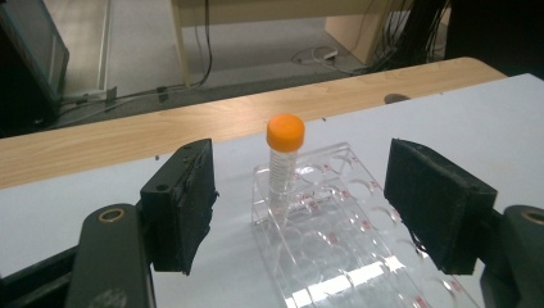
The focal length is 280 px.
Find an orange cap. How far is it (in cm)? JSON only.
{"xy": [286, 125], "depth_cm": 15.3}
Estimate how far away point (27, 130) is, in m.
1.203
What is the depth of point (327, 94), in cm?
42.5
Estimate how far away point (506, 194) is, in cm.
28.5
